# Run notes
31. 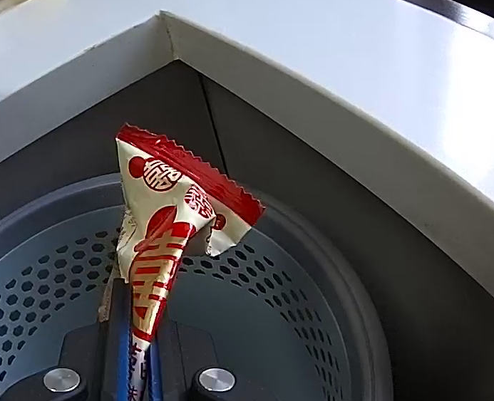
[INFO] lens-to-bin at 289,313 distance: 26.7 cm
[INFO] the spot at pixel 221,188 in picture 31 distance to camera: 12.0 cm
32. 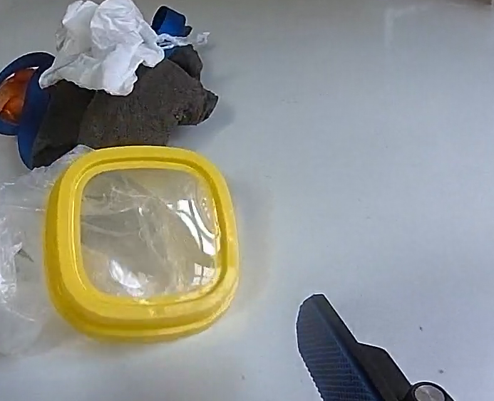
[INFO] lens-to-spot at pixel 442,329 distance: 14.6 cm
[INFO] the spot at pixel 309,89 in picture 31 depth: 17.9 cm
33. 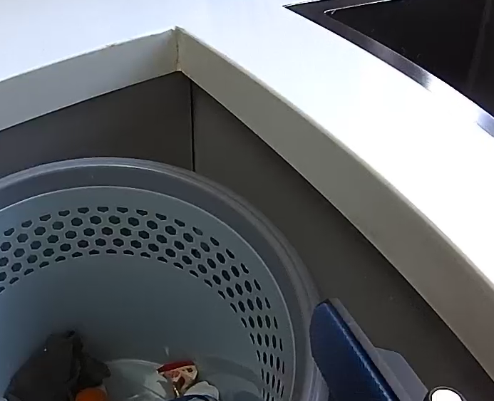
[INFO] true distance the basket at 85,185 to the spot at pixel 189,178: 7.5 cm
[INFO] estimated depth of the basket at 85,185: 29.1 cm
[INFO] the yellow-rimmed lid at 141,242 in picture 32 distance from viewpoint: 14.4 cm
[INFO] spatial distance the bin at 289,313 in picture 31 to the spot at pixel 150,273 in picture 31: 17.8 cm
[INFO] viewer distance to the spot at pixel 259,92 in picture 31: 21.6 cm
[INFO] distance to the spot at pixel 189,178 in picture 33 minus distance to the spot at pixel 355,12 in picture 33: -7.1 cm
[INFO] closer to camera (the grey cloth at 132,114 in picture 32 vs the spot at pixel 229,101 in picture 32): The grey cloth at 132,114 in picture 32
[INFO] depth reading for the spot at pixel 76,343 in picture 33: 37.6 cm
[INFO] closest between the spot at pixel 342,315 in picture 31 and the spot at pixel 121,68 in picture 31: The spot at pixel 342,315 in picture 31
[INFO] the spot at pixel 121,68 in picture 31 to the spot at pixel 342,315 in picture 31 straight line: 19.0 cm
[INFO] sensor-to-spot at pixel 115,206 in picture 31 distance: 26.4 cm
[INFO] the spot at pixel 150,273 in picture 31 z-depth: 10.4 cm
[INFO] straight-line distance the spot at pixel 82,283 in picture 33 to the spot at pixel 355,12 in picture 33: 33.5 cm
